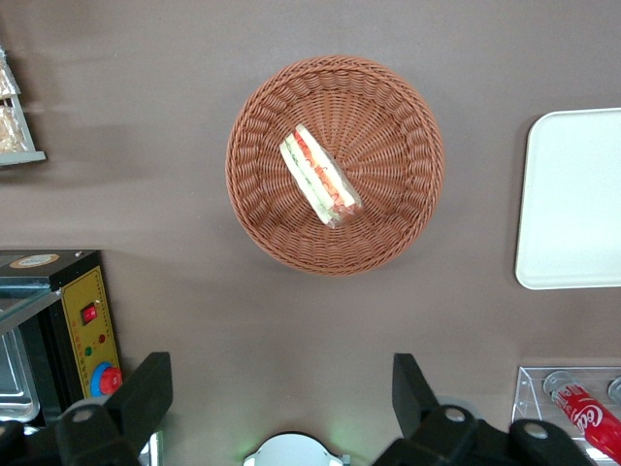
Could you tell me how far to the left or right the round reddish-brown wicker basket near (359, 109) is from the fingers in cm? Use a full sentence.
Answer:
With respect to the gripper tips, the lateral displacement of the round reddish-brown wicker basket near (359, 109) is 7.8 centimeters right.
How far must the jaws travel forward to reach the level of the round reddish-brown wicker basket near (359, 109) in cm? Use a full sentence.
Answer:
Along the tool axis, the round reddish-brown wicker basket near (359, 109) sits beyond the tool tip by 38.7 centimeters.
Vertical offset of the round reddish-brown wicker basket near (359, 109) w.r.t. gripper axis, end-effector frame. Measure in cm. Use a full sentence.
Answer:
The gripper's vertical error to the round reddish-brown wicker basket near (359, 109), expressed in its own frame, is 16.8 centimeters up.
